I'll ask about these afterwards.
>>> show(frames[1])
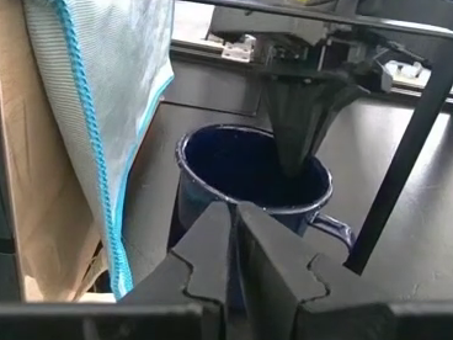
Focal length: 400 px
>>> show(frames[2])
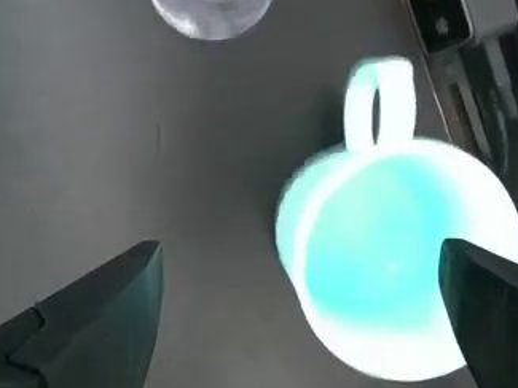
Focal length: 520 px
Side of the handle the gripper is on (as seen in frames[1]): left
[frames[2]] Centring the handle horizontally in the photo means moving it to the left.
